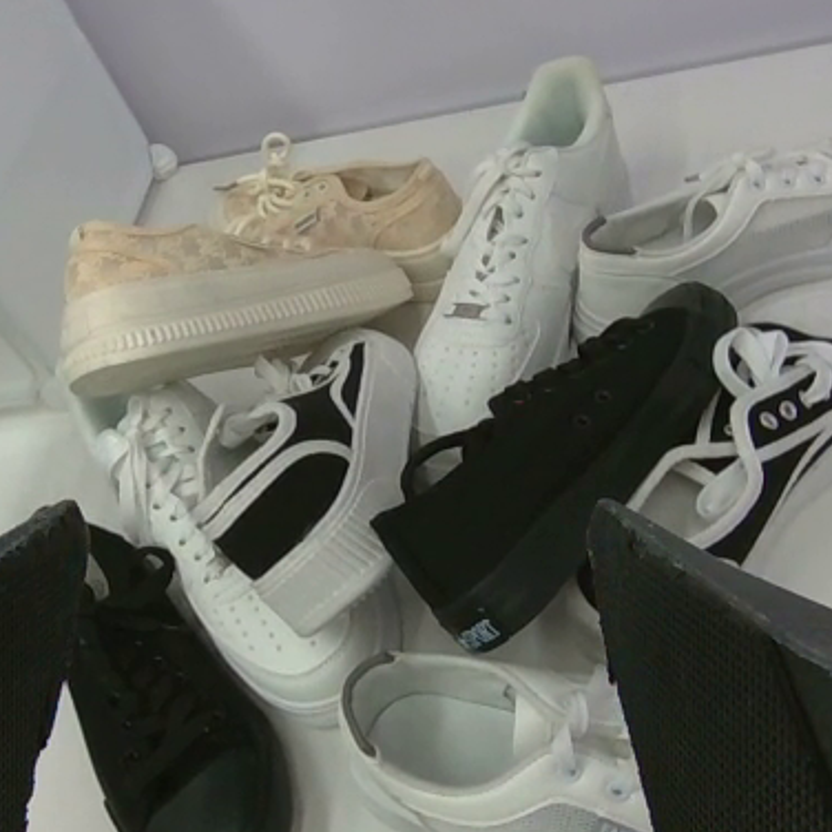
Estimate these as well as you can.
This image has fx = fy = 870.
[request] To get to the black shoe located at (487, 543) in this view, which way must the beige shoe located at (178, 302) slide, left or right?
[reply] right
[request] Out of reach or not: with a 59 centimetres straight-line reach from the fingertips, is the white shoe located at (768, 222) out of reach? Write 1 for yes and 0 for no.
[reply] 0
[request] To get to the beige shoe located at (178, 302), does the black shoe located at (487, 543) need to travel up or down in the frame?
[reply] up
